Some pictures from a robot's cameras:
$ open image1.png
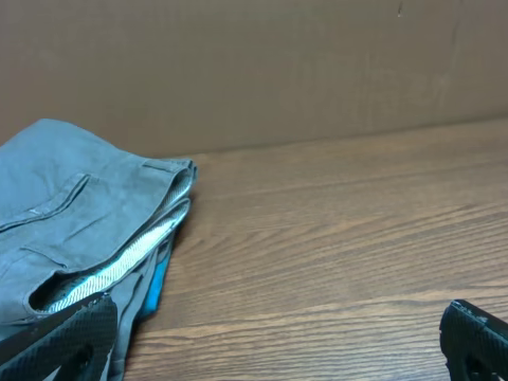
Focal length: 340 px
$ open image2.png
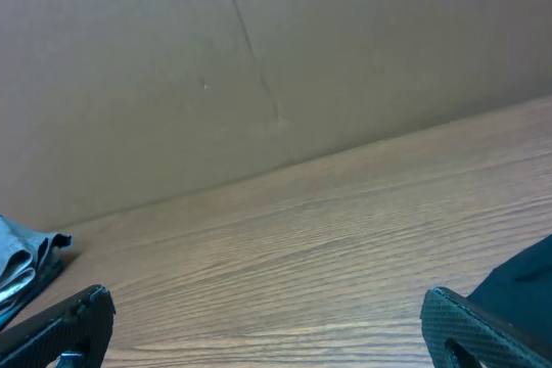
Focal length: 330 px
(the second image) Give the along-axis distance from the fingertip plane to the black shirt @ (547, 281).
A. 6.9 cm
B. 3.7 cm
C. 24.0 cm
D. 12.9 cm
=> D. 12.9 cm
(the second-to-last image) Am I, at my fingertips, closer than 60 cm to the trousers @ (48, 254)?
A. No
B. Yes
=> B. Yes
